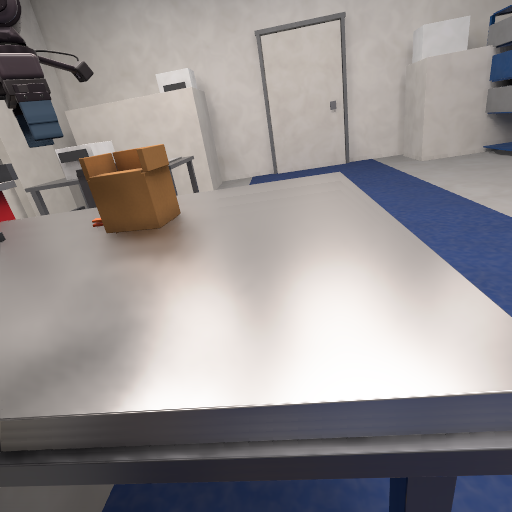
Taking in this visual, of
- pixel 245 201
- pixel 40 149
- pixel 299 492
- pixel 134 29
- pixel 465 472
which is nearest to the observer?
pixel 465 472

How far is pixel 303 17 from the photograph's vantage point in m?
5.409

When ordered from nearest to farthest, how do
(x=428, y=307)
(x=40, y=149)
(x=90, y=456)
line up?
(x=90, y=456)
(x=428, y=307)
(x=40, y=149)

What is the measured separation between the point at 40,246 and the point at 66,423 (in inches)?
25.06

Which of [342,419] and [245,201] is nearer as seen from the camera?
[342,419]

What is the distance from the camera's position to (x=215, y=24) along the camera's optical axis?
18.169ft

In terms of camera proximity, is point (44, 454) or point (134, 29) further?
point (134, 29)

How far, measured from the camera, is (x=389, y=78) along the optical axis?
224.30 inches

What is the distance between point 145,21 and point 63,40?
166.4 centimetres

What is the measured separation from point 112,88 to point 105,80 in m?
0.181

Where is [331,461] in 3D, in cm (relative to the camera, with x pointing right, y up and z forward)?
(5.6, -15.3, 22.6)

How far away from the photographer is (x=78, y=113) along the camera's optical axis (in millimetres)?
5281

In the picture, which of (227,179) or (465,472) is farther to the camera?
(227,179)

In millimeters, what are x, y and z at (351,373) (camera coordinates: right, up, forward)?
(75, -92, 238)

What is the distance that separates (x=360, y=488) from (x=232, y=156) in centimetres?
627.4

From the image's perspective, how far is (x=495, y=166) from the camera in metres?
4.150

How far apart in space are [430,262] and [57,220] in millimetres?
1090

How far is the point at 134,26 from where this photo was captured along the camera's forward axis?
221.78 inches

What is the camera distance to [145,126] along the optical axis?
5.294 metres

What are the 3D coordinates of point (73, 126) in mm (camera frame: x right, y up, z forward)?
(-3221, 2286, 5374)

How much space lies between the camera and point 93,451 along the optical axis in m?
0.257

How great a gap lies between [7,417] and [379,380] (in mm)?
303

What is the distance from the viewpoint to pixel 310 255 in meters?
0.450
